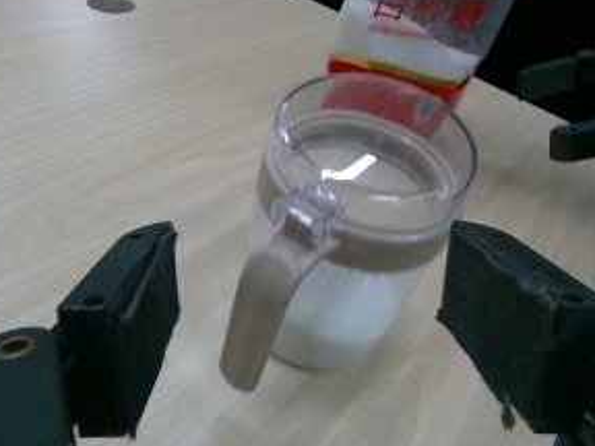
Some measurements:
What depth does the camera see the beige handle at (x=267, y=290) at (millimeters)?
around 137 millimeters
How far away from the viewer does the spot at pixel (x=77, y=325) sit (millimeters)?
around 66 millimeters
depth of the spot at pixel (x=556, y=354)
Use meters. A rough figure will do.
around 0.07 meters
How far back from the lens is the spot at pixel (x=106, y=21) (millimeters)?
around 432 millimeters
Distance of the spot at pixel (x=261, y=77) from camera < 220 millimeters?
no
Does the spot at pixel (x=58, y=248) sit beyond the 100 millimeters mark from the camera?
yes
